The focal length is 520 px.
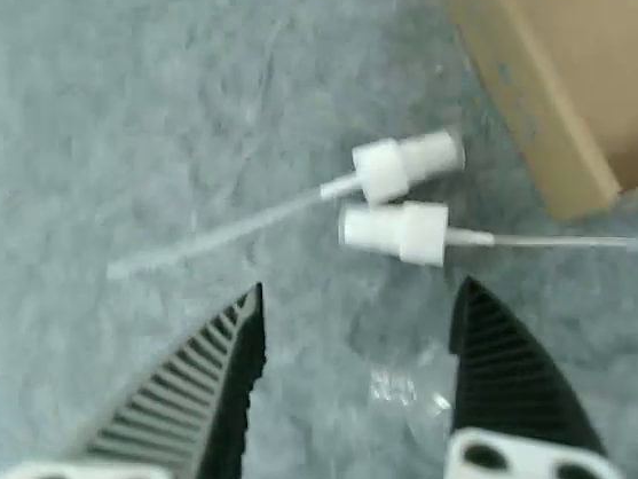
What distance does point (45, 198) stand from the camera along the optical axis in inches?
8.94

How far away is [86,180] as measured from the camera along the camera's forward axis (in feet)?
0.74

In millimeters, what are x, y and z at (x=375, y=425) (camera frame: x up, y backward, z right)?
(-73, -205, 22)

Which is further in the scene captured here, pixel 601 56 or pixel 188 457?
pixel 601 56

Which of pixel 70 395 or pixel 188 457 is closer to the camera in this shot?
pixel 188 457

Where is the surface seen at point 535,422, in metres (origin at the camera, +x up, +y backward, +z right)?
(-0.029, -0.084, 0.035)

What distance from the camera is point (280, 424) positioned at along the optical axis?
208 millimetres

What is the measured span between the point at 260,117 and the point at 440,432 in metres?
0.14

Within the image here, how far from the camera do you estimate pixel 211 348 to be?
0.11 meters

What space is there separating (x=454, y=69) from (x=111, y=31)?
14.9cm

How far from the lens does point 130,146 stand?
22.3cm

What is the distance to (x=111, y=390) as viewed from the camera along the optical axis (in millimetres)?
219

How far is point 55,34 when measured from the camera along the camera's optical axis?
0.23 meters

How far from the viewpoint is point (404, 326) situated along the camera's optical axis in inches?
8.07

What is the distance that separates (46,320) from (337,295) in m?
0.13

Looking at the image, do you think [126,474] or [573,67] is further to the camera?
[573,67]

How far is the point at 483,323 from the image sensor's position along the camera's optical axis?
11.2 cm

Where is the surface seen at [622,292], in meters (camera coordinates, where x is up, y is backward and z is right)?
(-0.020, -0.197, 0.114)

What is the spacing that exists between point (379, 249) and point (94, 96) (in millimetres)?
141

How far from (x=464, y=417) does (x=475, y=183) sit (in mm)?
136

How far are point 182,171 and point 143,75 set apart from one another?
46 mm
